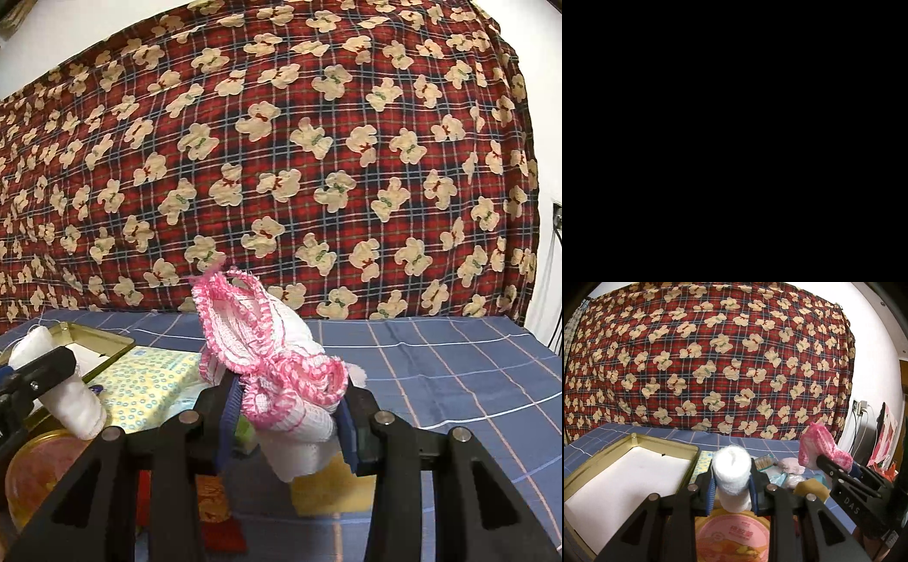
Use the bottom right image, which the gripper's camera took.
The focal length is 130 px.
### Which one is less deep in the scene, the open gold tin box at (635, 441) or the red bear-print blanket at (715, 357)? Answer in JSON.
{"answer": "open gold tin box"}

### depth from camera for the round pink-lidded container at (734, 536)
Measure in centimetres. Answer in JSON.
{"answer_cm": 10.0}

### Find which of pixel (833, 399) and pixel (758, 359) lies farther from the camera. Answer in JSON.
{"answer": "pixel (833, 399)"}

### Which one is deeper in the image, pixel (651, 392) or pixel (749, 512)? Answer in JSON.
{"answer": "pixel (651, 392)"}

